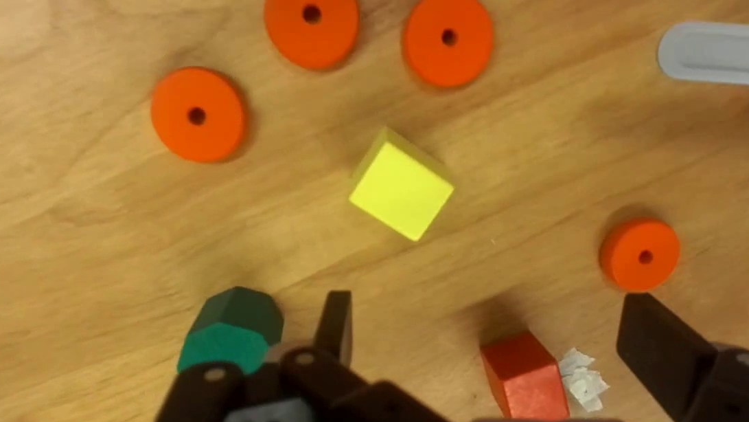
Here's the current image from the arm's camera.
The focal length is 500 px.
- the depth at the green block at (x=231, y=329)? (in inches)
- 7.8 in.
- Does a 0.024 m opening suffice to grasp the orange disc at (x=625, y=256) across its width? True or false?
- False.
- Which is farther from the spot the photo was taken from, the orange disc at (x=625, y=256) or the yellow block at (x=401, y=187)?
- The orange disc.
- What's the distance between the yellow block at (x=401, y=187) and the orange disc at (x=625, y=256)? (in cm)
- 12.1 cm.
